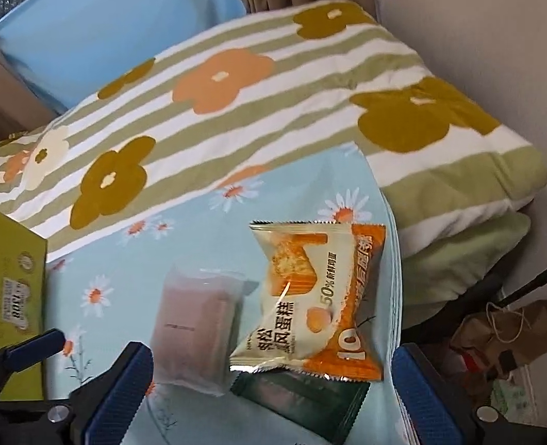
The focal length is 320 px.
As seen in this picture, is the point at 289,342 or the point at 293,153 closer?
the point at 289,342

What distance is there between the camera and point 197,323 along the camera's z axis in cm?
23.3

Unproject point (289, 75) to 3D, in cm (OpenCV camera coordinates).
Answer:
(4.0, -37.1, 73.6)

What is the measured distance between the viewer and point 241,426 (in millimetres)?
212

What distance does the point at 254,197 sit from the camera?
0.326m

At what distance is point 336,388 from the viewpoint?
0.680 ft

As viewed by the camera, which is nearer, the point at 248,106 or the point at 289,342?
the point at 289,342

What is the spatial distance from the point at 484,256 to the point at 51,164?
1265mm

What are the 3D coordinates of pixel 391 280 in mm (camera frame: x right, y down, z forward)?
(83, 39, 210)

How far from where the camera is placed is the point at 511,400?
21.62 inches

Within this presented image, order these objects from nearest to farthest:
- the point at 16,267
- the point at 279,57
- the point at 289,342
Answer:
the point at 289,342, the point at 16,267, the point at 279,57

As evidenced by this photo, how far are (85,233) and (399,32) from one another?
48.78 inches

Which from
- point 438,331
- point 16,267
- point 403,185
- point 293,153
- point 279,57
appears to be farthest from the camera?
point 279,57

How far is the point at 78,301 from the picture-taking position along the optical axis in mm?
328

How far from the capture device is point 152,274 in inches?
12.36

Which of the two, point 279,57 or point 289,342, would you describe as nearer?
point 289,342

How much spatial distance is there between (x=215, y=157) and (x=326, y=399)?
1.805ft

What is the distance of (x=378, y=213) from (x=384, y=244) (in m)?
0.033

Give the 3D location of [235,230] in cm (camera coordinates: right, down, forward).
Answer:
(-3.7, 0.8, 31.1)

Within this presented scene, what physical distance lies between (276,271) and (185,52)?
40.21 inches

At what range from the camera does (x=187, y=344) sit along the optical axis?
0.226 m

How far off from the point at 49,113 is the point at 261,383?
1.731 m

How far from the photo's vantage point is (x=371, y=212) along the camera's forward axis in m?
0.261
